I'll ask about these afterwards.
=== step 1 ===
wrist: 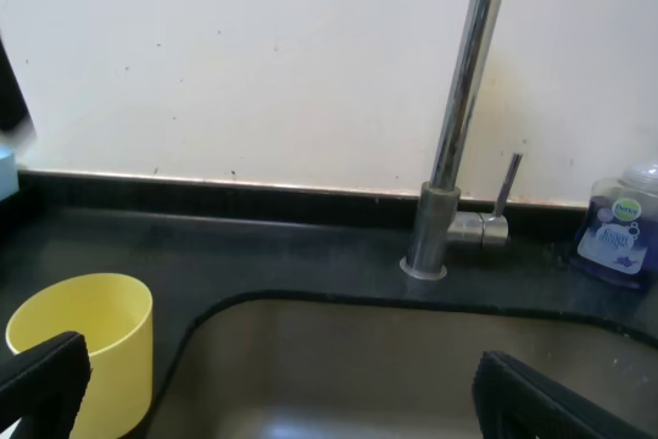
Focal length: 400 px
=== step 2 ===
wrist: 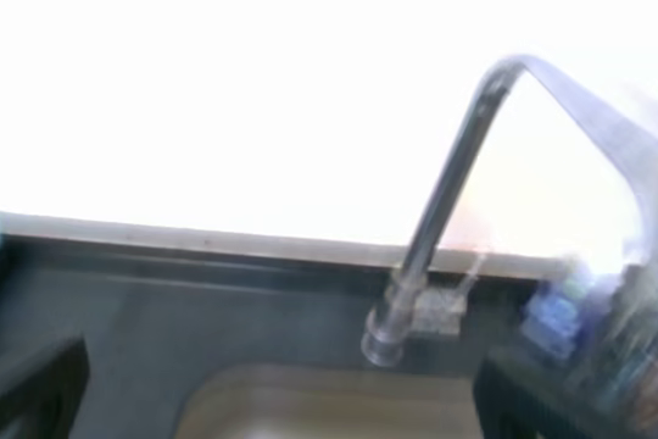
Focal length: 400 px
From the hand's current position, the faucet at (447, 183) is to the right.
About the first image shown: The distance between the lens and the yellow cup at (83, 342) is 9.4 centimeters.
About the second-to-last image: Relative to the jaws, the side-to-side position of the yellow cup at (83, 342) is 4.7 centimeters to the left.
